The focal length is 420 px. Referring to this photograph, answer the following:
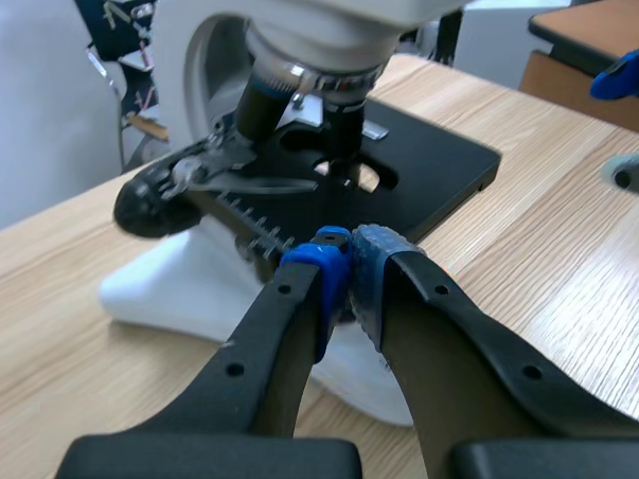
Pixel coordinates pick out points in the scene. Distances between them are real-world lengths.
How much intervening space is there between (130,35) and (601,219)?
117.4cm

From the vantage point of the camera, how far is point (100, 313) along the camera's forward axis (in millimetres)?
389

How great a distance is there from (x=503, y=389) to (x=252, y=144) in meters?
0.203

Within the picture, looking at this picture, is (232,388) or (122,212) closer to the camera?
(232,388)

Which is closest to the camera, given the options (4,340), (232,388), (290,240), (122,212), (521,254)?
(232,388)

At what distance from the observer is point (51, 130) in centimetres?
121.6

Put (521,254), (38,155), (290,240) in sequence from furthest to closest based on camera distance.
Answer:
(38,155), (521,254), (290,240)

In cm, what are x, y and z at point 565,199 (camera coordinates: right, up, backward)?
(29.0, 4.7, -49.2)

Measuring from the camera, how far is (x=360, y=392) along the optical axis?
0.286 m

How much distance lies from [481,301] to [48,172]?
1.339 m

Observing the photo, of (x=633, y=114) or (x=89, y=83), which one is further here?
(x=89, y=83)

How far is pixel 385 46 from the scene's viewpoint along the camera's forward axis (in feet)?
0.563

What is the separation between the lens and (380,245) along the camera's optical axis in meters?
0.113

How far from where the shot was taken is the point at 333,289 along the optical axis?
0.111 metres

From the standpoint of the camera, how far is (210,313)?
0.332 metres

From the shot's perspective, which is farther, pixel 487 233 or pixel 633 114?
pixel 633 114

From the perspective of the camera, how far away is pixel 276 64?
0.596 feet

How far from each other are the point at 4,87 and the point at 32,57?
0.107 m

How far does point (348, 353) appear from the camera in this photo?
28.5 cm

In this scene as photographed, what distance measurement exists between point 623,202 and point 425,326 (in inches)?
20.48

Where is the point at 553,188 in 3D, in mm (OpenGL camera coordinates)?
(285, 62, -507)

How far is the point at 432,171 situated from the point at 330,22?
99 millimetres

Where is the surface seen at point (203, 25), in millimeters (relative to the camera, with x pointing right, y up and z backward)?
(-58, 108, -211)
